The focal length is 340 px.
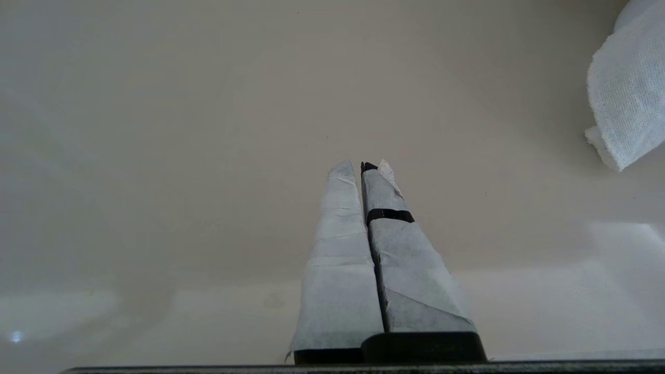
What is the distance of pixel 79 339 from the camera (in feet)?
0.537

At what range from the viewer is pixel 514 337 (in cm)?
15.9

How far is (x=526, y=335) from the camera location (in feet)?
0.521

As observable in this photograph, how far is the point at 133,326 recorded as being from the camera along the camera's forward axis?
165 mm

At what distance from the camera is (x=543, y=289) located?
168 mm
